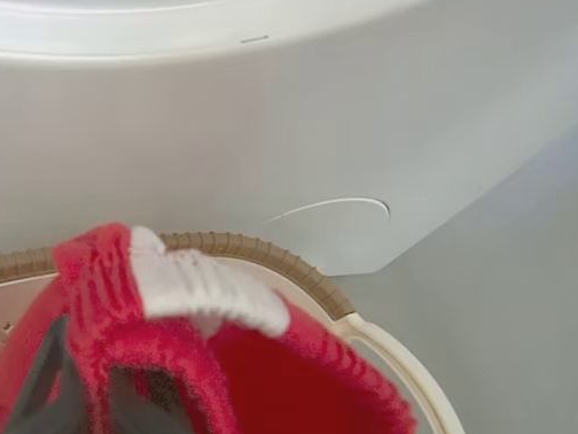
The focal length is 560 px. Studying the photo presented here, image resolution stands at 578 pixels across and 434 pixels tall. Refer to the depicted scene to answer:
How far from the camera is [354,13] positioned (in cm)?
21.0

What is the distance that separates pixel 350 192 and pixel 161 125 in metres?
0.14

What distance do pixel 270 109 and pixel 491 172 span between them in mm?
190

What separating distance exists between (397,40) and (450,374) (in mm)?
299

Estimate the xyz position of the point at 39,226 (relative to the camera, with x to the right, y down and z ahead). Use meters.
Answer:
(-0.114, 0.005, 0.247)

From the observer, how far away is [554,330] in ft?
1.77

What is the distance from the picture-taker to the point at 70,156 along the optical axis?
21.4 centimetres

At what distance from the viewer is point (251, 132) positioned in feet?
0.81

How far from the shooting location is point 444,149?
0.33 m

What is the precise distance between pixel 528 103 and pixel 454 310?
22.1 centimetres

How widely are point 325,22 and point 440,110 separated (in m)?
0.10

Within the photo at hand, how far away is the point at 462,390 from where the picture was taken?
0.46m

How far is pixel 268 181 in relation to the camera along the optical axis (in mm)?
291

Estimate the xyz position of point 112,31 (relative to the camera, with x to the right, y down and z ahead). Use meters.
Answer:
(-0.056, -0.061, 0.179)

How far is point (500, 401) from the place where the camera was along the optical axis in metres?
0.47

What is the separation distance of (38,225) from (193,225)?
0.09m

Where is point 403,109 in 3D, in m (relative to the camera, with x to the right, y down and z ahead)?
(0.048, -0.047, 0.277)

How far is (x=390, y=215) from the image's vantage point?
388 millimetres
